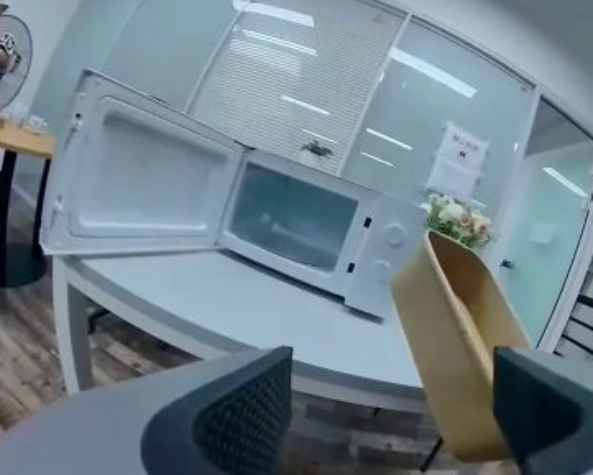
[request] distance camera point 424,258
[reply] About 0.145 m
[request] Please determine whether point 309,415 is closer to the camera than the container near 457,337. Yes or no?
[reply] No
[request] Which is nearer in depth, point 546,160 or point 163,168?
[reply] Point 163,168
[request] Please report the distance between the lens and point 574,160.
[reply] About 1.197 m
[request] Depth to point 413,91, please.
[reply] About 1.305 m
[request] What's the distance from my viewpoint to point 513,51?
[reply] About 1.082 m
